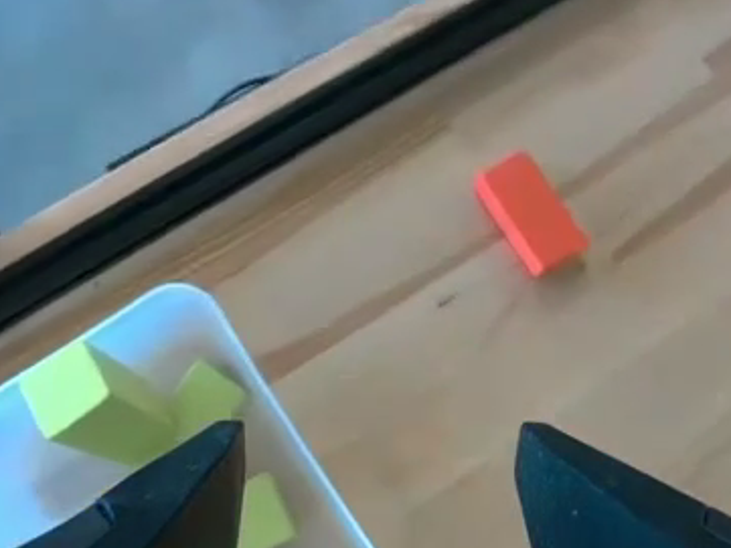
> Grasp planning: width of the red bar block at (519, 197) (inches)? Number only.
1.3
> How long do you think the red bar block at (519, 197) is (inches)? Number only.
2.4
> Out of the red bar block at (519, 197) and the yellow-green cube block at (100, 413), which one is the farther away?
red bar block
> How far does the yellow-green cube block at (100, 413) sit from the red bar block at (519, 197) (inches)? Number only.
8.9
